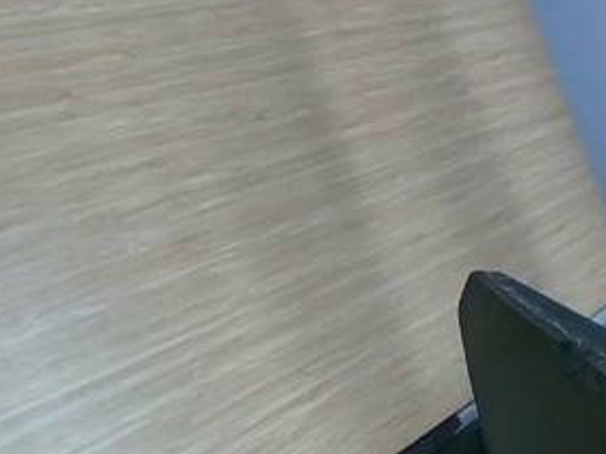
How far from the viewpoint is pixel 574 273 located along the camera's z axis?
78.1 cm

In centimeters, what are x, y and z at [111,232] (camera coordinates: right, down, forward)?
(-10.9, 0.3, 47.8)

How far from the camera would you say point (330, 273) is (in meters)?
0.583

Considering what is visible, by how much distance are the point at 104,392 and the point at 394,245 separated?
0.851 feet

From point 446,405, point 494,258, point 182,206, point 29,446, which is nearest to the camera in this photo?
point 29,446

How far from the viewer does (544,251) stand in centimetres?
75.8

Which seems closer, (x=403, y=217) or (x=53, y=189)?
(x=53, y=189)

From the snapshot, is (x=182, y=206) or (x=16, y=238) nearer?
(x=16, y=238)

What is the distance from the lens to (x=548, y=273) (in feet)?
2.485

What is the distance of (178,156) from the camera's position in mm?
520

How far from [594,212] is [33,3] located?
567 mm

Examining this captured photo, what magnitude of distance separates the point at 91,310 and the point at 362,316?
0.207 metres

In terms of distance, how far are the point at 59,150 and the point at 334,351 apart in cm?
22.6

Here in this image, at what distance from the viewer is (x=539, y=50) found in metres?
0.829

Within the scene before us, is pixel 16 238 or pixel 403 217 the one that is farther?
pixel 403 217

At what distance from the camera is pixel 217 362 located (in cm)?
50.7

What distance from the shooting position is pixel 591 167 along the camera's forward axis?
2.785ft

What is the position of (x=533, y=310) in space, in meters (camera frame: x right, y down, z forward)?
(0.032, 0.011, 0.122)

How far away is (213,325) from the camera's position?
0.511 meters

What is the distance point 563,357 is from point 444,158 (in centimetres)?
59.6

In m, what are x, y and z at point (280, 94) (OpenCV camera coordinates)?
(-0.016, -0.093, 0.589)

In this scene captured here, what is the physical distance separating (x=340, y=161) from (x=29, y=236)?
24.8cm

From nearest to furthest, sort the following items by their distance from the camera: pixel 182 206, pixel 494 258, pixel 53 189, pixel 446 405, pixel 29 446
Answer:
pixel 29 446, pixel 53 189, pixel 182 206, pixel 446 405, pixel 494 258
